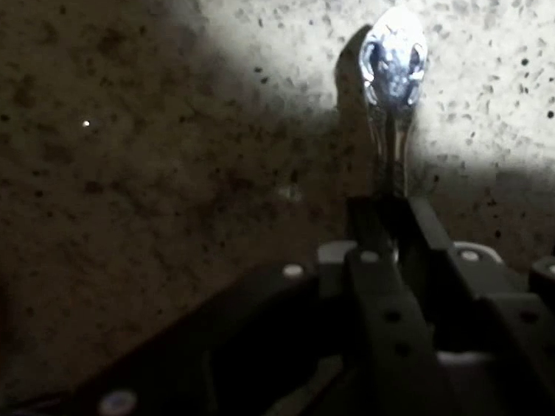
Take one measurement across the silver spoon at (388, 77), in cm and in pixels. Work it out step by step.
Physical span ≈ 5.1 cm
Opposite edges: (375, 164), (400, 6)
Span in pixels = √((400 - 375)² + (164 - 6)²) = 160 px
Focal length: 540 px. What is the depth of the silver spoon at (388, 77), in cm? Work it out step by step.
Distance from the camera = focal length × physical span / span in pixels = 540 × 5.1 / 160 = 17.2 cm
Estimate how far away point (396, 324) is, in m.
0.096
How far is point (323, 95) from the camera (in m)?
0.178
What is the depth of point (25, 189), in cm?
18.1
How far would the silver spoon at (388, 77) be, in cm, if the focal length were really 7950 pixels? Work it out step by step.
Distance from the camera = focal length × physical span / span in pixels = 7950 × 5.1 / 160 = 253.4 cm
